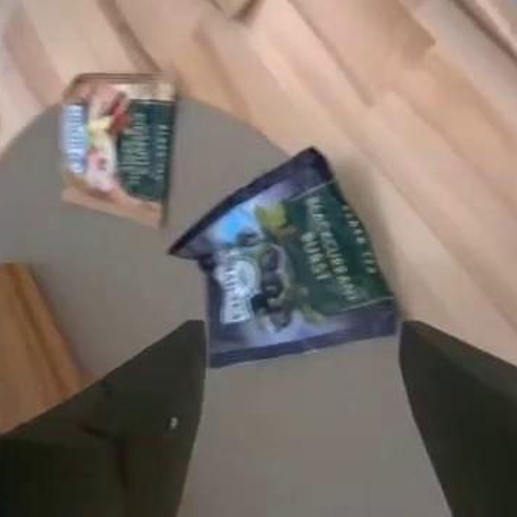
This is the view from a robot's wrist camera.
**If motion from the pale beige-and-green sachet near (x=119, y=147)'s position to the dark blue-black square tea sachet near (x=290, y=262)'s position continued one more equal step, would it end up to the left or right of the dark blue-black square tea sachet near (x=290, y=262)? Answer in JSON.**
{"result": "right"}

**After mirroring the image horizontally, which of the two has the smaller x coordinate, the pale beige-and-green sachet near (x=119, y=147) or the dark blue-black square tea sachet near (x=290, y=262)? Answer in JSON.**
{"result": "the dark blue-black square tea sachet"}

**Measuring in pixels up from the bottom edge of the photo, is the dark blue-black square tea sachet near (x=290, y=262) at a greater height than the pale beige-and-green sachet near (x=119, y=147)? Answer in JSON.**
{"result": "no"}

